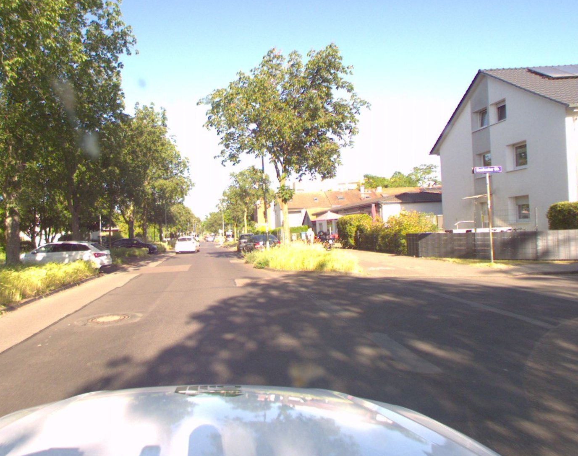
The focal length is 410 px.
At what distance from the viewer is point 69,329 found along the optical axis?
619 centimetres

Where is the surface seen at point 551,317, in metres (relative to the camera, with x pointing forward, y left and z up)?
(7.43, -3.96, -1.39)

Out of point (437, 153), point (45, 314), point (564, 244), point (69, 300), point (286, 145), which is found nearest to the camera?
point (45, 314)

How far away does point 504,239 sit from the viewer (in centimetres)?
1698

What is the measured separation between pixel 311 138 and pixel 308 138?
0.12 meters

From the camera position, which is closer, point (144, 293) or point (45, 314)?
point (45, 314)

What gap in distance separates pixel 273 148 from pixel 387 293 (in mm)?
10473

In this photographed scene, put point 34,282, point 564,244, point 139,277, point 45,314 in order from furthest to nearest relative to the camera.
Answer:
point 564,244
point 139,277
point 34,282
point 45,314

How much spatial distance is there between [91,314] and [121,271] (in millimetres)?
11186

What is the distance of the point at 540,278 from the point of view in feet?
40.0

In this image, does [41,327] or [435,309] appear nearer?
[41,327]

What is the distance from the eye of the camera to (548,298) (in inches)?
360

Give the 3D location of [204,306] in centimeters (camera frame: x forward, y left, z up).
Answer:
(816, 179, -159)

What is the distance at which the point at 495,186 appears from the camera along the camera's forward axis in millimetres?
26158

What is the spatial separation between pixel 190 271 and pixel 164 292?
575 centimetres

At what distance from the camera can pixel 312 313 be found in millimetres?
7435

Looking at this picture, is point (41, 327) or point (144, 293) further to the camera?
point (144, 293)

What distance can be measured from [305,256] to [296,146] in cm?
527

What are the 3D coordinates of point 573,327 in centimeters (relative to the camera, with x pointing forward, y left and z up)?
(677, -388, -140)

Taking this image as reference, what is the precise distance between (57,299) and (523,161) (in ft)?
81.1

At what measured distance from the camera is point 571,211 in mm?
19577

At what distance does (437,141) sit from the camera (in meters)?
30.8

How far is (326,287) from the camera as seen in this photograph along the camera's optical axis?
11.0 metres
